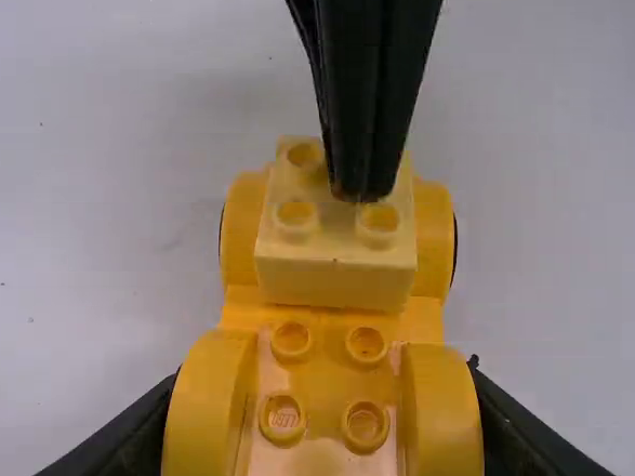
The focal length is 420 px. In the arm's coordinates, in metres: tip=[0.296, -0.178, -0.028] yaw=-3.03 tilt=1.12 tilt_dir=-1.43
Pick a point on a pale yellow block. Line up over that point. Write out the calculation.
Pale yellow block: pixel (334, 279)
Going straight down, the gripper lands at: (321, 394)
Gap right in the image ≈ 0.004 m
Gap up in the image ≈ 0.017 m
Image right, in the arm's axes = (cos(yaw), sin(yaw)) = (cos(-3.03), sin(-3.03)) = (-0.994, -0.111)
Image up, in the arm's axes = (-sin(yaw), cos(yaw)) = (0.111, -0.994)
Move = gap right × image right + gap up × image up = 0.004 × (-0.994, -0.111) + 0.017 × (0.111, -0.994) = (-0.002, -0.017) m
Goal = tip + move = (0.296, -0.178) + (-0.002, -0.017) = (0.294, -0.195) m
Distance to move = √((-0.002)² + (-0.017)²) = 0.017 m
Lined up before the move (within 0.02 m)? 0.017 < 0.02, so yes
